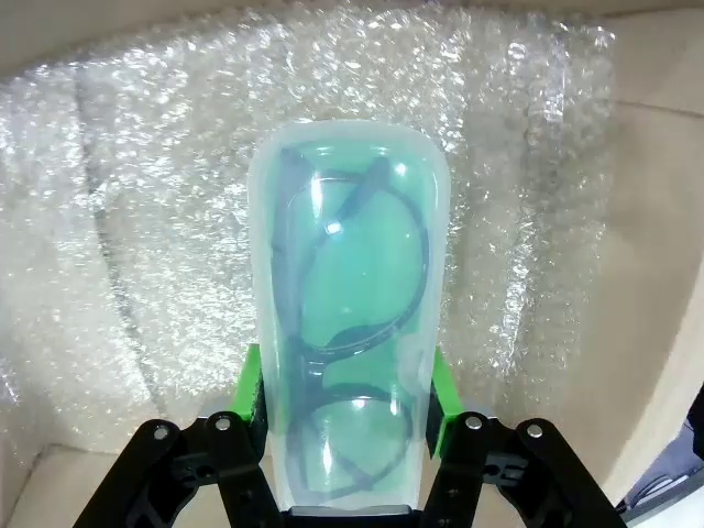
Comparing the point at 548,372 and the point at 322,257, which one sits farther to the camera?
the point at 548,372

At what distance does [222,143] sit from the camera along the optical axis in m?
0.151

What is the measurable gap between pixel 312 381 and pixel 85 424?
19.9 cm

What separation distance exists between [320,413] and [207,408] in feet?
0.382

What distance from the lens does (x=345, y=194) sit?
10.7cm

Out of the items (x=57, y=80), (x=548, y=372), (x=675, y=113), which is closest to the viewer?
(x=675, y=113)

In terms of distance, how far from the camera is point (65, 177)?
0.473 ft

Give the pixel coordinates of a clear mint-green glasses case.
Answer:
(341, 309)

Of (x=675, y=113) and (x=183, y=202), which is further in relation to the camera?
(x=183, y=202)

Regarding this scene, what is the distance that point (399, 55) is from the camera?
14.3 cm

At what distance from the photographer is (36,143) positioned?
0.441 ft

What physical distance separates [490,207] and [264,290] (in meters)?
0.105

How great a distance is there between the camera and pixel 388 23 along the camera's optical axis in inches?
5.29

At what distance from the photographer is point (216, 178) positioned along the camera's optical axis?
0.157 metres

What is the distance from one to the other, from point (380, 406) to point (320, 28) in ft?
0.457

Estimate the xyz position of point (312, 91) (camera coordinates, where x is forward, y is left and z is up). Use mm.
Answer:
(147, 16, 72)

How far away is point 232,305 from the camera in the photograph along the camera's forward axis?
7.14 inches

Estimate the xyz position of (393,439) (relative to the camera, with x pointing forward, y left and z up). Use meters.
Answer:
(0.124, -0.013, -0.055)
